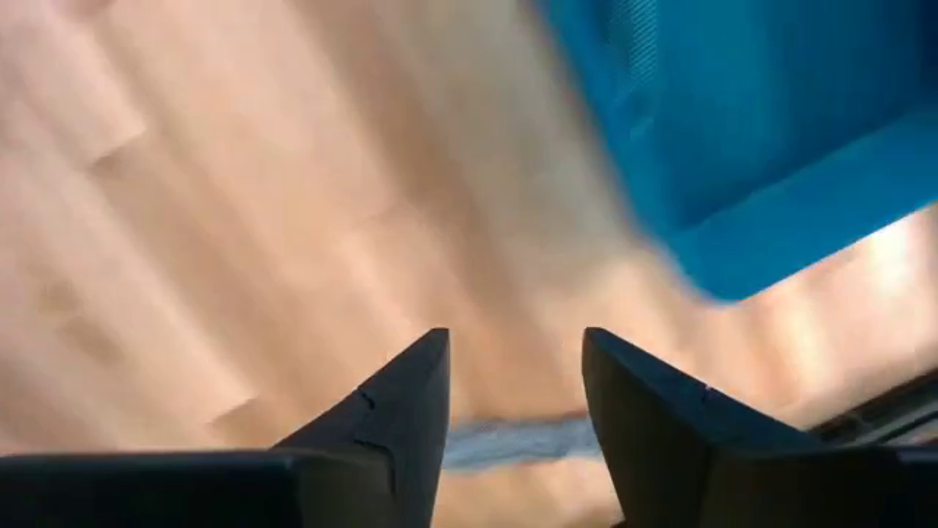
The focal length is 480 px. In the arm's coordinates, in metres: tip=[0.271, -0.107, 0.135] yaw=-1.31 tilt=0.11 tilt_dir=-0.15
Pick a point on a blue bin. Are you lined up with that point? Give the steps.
Blue bin: at (759, 97)
Spot straight below the gripper: (486, 229)
Error right in the image ~ 0.138 m
Error up in the image ~ 0.069 m
Image right, in the arm's axes = (cos(yaw), sin(yaw)) = (cos(-1.31), sin(-1.31)) = (0.258, -0.966)
Image up, in the arm's axes = (-sin(yaw), cos(yaw)) = (0.966, 0.258)
Move = error right * image right + error up * image up = 0.138 * (0.258, -0.966) + 0.069 * (0.966, 0.258) = (0.102, -0.116) m
Target = tip + move = (0.271, -0.107) + (0.102, -0.116) = (0.373, -0.223) m
Length of the move = sqrt(0.102**2 + (-0.116)**2) = 0.154 m
Lined up (within 0.02 m)? 0.154 >= 0.02, so no
